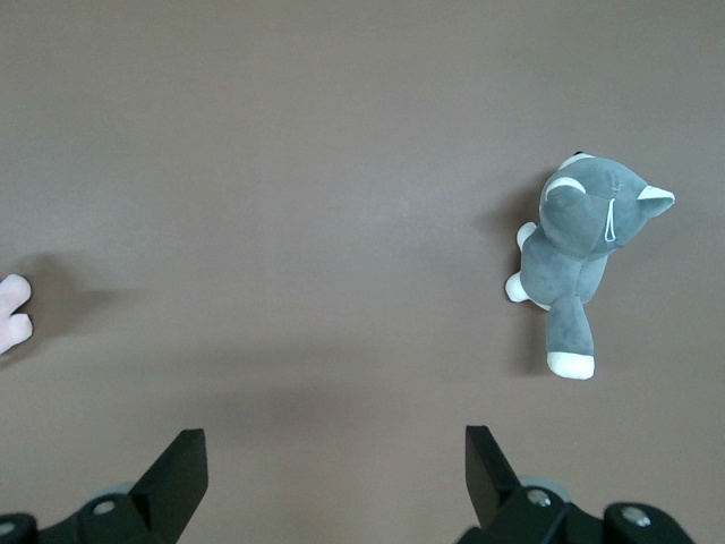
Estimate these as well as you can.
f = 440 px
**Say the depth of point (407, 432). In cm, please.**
62.5 centimeters

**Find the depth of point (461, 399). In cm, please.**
62.5 centimeters

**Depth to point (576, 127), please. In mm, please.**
617 millimeters

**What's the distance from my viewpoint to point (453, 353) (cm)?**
62.3 centimeters

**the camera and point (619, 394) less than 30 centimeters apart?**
no

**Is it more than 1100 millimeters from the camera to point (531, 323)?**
no

